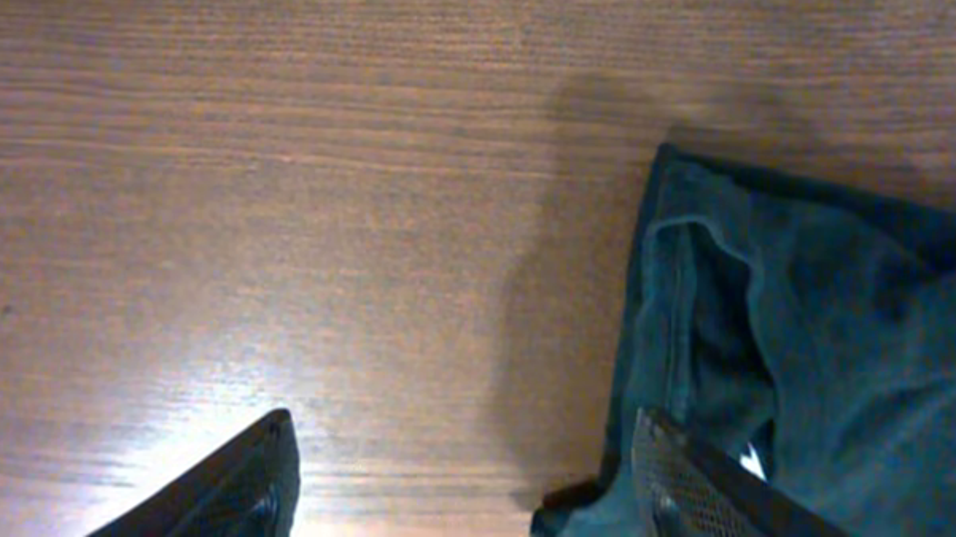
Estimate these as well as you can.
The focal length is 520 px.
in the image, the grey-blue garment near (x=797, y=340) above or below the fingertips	above
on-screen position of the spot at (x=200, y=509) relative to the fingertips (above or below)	below
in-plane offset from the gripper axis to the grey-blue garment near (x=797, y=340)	5.1 inches right / 1.9 inches down
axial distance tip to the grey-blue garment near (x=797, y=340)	3.7 inches
